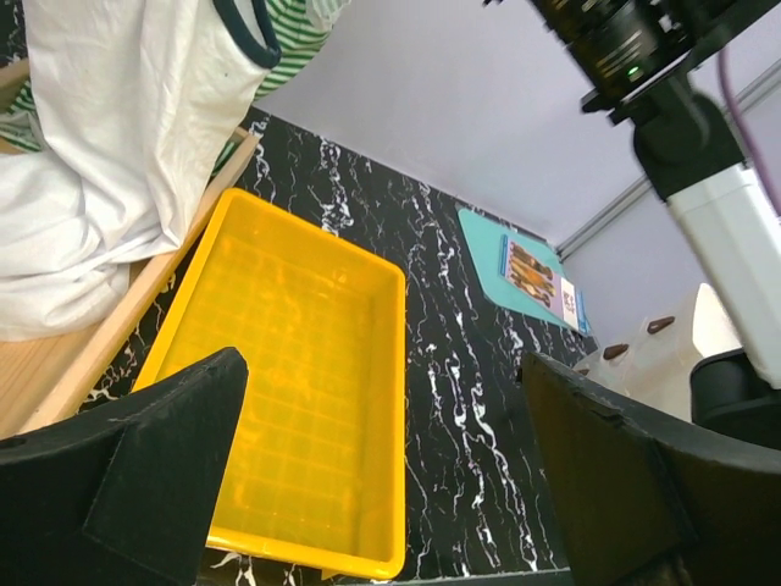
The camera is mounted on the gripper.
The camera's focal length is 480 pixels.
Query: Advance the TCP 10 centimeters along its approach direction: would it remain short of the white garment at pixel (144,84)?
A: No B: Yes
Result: B
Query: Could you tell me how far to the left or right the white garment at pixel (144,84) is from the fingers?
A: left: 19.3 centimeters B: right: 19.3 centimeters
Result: A
